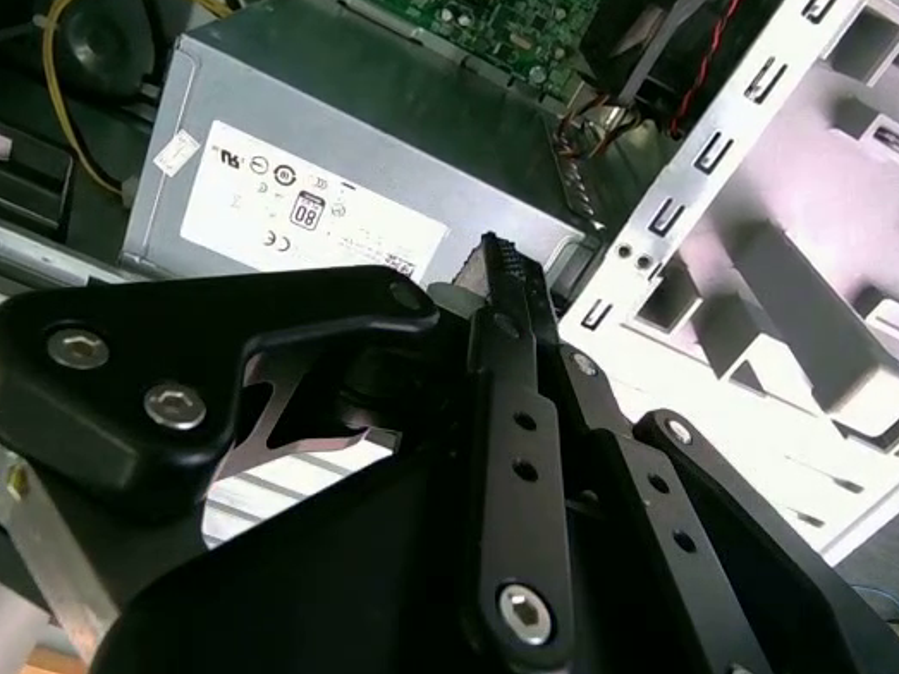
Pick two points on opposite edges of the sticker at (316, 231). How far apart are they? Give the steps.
True size ≈ 7.7 cm
Endpoints: (196, 177), (420, 279)
Size in the image = sqrt((420 - 196)^2 + (279 - 177)^2) = 246 px
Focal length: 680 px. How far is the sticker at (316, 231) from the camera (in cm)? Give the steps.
Distance from the camera = focal length * true size / size in the image = 680 * 7.7 / 246 = 21.3 cm
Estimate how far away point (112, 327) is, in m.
0.082
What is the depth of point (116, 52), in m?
0.338
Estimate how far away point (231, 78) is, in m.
0.195
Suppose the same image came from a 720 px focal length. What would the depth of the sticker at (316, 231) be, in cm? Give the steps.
Distance from the camera = focal length * true size / size in the image = 720 * 7.7 / 246 = 22.5 cm
